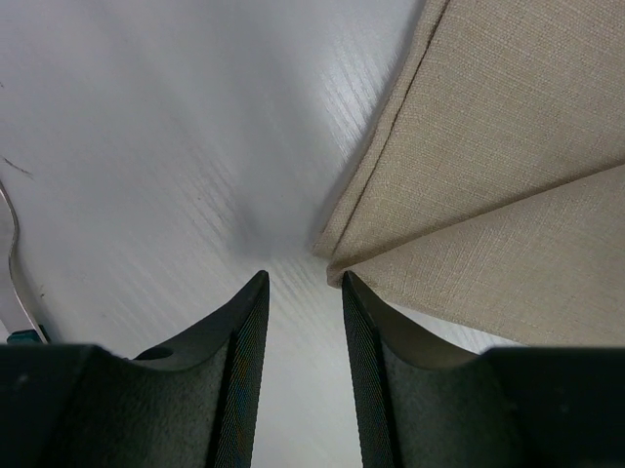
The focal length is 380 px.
<question>The table @ x=147, y=146: more than 20 centimetres from the lens or not?</question>
<answer>No</answer>
<question>In this picture, how far from the camera is pixel x=394, y=91? A rough figure will do. Spell it out.</question>
<answer>Fourteen centimetres</answer>
<question>Please tell me the depth of pixel x=199, y=141 as seen from the camera. A rough figure will do. Spell it out.</question>
<answer>Fourteen centimetres</answer>
